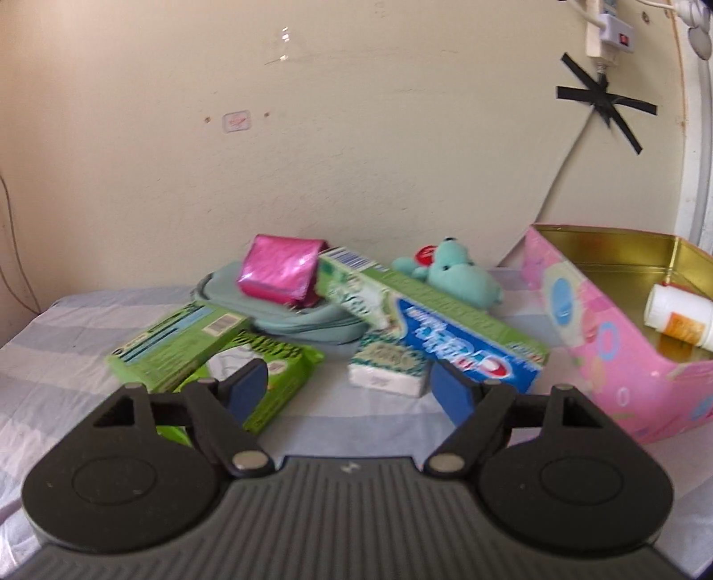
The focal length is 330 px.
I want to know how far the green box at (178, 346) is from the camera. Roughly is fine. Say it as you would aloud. twenty-six centimetres
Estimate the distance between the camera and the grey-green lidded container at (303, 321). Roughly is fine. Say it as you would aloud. thirty centimetres
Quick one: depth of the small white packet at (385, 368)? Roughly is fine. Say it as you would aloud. twenty-three centimetres
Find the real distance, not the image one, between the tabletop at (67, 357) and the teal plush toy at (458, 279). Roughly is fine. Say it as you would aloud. forty-six centimetres
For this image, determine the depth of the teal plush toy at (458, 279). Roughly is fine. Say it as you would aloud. thirty centimetres
